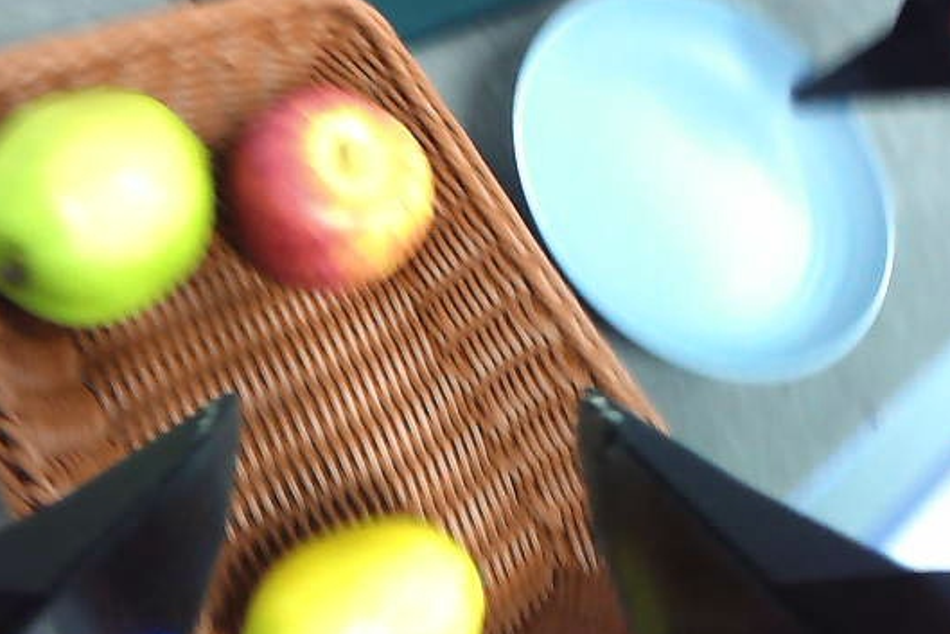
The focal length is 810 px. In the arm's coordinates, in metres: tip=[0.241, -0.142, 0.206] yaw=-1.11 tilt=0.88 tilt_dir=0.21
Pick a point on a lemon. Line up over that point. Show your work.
Lemon: at (361, 604)
Going straight down, the gripper lands at: (280, 571)
Offset right in the picture ≈ 0.023 m
Offset up in the picture ≈ -0.009 m
Picture right, in the arm's axes = (cos(yaw), sin(yaw)) = (cos(-1.11), sin(-1.11)) = (0.445, -0.896)
Picture up, in the arm's axes = (-sin(yaw), cos(yaw)) = (0.896, 0.445)
Move = offset right × picture right + offset up × picture up = 0.023 × (0.445, -0.896) + (-0.009) × (0.896, 0.445) = (0.002, -0.025) m
Goal = tip + move = (0.241, -0.142) + (0.002, -0.025) = (0.243, -0.167) m
Length of the move = √(0.002² + (-0.025)²) = 0.025 m
Lined up before the move (within 0.02 m)? 0.025 ≥ 0.02, so no
